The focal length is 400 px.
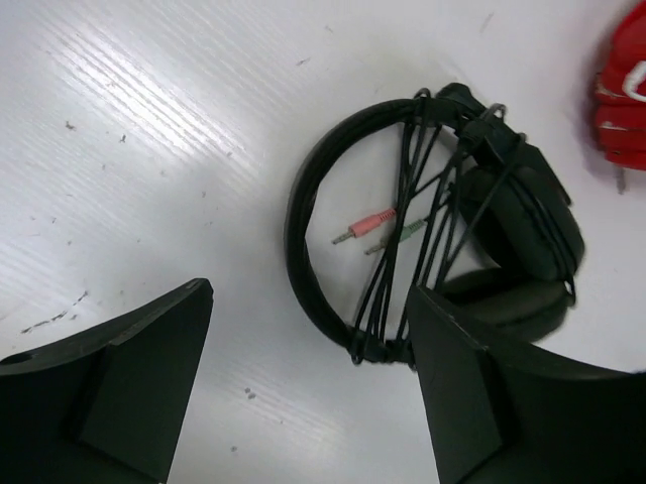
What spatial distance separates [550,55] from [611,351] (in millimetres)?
262

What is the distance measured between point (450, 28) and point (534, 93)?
81 millimetres

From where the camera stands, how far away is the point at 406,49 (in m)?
0.25

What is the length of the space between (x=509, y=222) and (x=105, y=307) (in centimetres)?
23.6

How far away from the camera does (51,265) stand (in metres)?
0.21

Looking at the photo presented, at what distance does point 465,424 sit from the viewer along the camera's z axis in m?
0.09

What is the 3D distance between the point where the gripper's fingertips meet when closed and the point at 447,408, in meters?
0.07

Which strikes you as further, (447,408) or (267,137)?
(267,137)

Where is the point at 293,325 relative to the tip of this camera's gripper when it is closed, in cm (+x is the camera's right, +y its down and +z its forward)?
(-1.4, 3.6, 11.2)

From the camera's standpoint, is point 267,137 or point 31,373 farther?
point 267,137

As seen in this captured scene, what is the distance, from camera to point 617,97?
0.869 ft

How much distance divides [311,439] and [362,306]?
0.10m

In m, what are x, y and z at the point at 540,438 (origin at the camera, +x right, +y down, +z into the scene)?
(0.034, 0.030, 0.061)

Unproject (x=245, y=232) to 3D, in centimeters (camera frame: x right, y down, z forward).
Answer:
(-4.7, -0.8, 24.2)

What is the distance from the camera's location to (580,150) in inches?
12.08

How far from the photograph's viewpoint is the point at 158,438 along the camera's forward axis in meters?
0.10

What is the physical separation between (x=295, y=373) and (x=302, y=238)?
0.10 meters

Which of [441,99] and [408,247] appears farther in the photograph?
[408,247]

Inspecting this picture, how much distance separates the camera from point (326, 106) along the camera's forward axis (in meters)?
0.24

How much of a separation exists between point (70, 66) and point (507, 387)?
9.46 inches

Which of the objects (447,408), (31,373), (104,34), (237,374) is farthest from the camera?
(237,374)

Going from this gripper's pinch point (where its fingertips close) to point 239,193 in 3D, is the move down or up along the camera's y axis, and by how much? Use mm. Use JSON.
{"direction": "up", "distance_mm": 48}

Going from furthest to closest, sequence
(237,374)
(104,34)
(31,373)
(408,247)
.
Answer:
1. (408,247)
2. (237,374)
3. (104,34)
4. (31,373)

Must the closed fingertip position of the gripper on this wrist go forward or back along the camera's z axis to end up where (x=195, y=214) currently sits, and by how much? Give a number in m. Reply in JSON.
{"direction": "forward", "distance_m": 0.082}

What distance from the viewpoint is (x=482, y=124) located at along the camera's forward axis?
8.96 inches

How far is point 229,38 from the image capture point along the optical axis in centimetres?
22.1

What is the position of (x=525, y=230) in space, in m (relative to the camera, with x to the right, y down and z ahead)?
(0.114, -0.009, 0.223)
